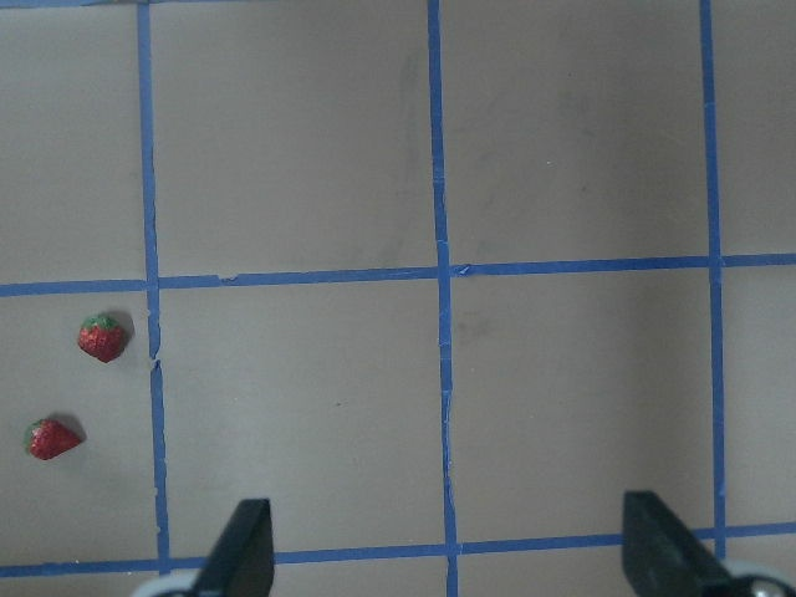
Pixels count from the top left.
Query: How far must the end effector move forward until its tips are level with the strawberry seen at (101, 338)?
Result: 29.1 cm.
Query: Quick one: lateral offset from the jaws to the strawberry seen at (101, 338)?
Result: For the strawberry seen at (101, 338): 24.9 cm left.
